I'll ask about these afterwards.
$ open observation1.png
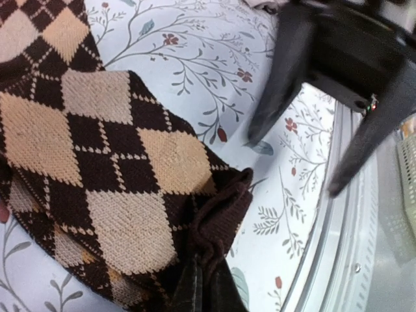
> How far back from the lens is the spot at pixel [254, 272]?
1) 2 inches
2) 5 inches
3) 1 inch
2
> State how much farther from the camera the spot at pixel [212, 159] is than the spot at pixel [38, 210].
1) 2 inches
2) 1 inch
1
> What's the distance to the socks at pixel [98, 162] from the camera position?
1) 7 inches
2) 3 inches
2
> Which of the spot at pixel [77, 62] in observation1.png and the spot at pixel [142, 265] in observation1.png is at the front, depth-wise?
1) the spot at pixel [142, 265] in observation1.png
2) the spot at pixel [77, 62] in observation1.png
1
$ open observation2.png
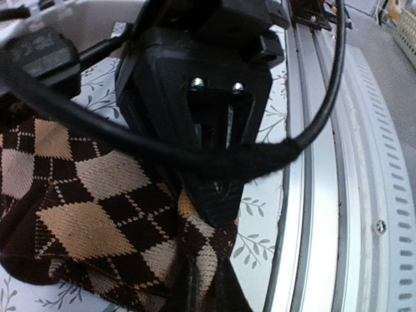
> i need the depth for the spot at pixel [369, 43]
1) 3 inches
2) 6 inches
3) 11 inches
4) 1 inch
3
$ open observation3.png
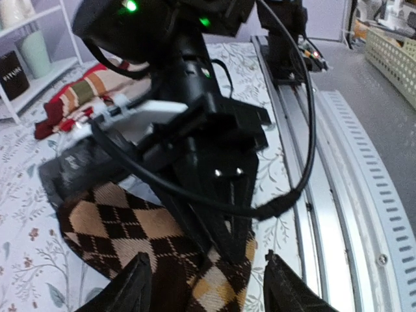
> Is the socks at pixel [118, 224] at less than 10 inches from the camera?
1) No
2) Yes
2
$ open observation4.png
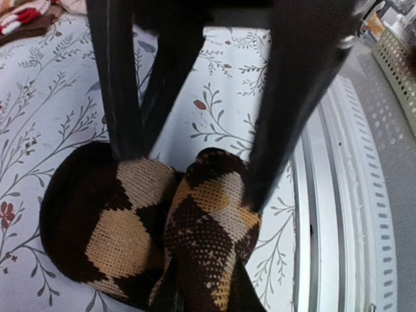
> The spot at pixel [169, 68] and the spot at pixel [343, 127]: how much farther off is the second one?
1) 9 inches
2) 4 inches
2
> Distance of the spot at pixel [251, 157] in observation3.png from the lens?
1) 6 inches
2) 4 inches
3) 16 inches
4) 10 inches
1
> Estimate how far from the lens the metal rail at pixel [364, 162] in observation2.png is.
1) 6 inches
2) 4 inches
1
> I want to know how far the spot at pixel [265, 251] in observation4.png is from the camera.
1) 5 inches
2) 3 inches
1
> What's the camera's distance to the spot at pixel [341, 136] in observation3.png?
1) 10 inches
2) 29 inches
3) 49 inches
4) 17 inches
1
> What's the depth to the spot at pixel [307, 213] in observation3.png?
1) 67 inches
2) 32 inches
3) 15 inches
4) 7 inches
4
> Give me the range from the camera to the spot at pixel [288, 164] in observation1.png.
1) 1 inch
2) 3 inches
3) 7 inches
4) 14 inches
3
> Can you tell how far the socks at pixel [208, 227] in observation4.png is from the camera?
3 inches.
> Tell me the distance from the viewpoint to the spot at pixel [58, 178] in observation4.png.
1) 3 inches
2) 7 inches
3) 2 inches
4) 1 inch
1
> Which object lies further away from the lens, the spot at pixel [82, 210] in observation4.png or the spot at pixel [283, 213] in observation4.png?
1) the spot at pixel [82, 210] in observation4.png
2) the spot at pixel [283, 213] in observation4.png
2
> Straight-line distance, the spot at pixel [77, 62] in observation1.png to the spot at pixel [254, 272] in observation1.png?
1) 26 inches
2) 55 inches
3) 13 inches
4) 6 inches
4
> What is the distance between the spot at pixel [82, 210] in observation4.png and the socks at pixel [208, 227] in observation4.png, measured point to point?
2 inches.
